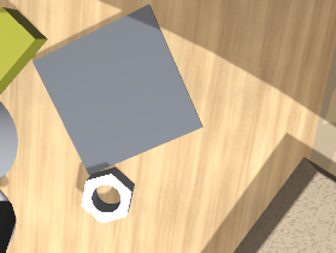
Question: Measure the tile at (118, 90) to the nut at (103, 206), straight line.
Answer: 0.083 metres

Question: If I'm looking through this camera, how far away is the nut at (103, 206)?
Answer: 0.297 metres

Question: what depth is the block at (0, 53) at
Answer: 0.265 metres

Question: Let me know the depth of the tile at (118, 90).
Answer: 0.283 metres

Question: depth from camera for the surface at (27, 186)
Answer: 0.307 metres

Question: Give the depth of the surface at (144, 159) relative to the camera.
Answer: 0.298 metres

